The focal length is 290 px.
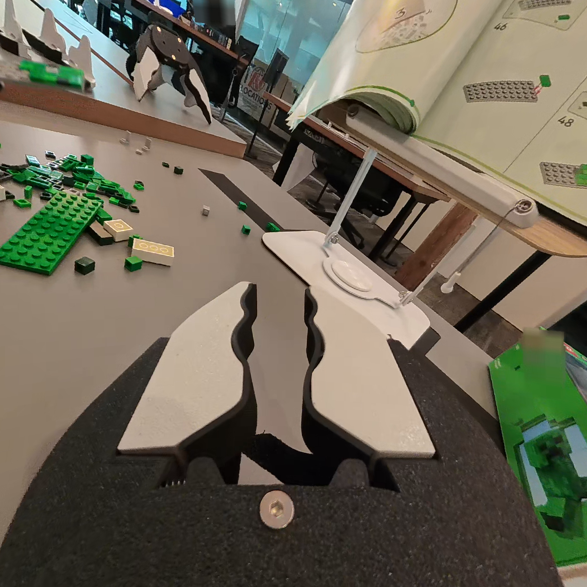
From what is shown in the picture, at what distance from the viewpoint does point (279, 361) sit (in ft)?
0.732

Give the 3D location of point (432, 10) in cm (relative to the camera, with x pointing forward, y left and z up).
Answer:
(25.9, -11.3, 23.1)

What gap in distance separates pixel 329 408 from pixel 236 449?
0.085 feet

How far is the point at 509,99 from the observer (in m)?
0.269

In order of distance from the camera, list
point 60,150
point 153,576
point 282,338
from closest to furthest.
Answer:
1. point 153,576
2. point 282,338
3. point 60,150

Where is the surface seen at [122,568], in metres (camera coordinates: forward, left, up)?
(0.039, 0.025, -0.041)

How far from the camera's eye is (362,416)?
69mm

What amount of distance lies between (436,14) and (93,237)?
33.5cm

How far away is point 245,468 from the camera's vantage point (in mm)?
150

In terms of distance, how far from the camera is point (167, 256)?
0.243 meters

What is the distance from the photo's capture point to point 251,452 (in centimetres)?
15.7

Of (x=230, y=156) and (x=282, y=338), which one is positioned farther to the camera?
(x=230, y=156)

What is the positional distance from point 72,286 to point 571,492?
354 millimetres

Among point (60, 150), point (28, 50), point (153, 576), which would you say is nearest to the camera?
point (153, 576)

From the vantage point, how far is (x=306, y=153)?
2398 mm

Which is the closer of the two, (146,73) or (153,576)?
(153,576)

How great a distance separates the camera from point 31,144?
0.300 metres

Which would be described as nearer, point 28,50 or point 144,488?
point 144,488

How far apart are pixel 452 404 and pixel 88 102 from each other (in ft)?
1.792

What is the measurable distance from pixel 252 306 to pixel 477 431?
0.274ft

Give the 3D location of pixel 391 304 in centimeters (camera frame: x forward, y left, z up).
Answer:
(38.6, -12.7, -1.7)

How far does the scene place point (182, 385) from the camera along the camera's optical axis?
74 millimetres

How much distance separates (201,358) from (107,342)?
0.122 m
